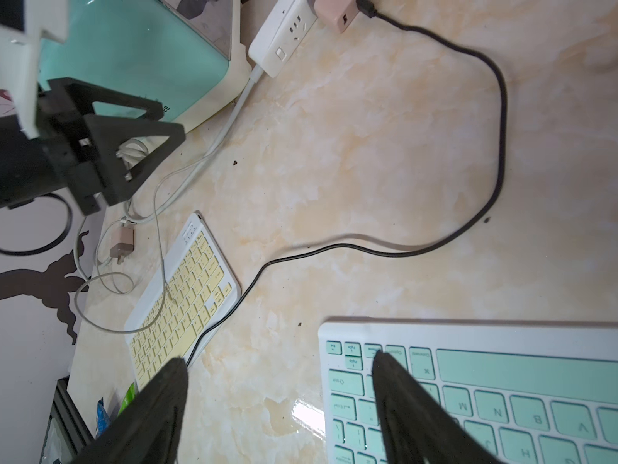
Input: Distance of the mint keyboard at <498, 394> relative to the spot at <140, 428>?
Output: 20.1 cm.
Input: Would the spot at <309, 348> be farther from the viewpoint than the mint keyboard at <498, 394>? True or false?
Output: True.
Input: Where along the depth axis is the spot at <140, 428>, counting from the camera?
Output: 6.4 cm.
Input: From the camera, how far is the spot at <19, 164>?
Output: 16.1 cm.
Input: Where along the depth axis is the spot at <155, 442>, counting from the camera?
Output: 7.5 cm.
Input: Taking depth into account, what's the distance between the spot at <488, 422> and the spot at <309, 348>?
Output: 13.0 cm.
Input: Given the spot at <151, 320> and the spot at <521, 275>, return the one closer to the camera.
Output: The spot at <521, 275>.
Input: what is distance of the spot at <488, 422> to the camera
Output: 18.0 cm.
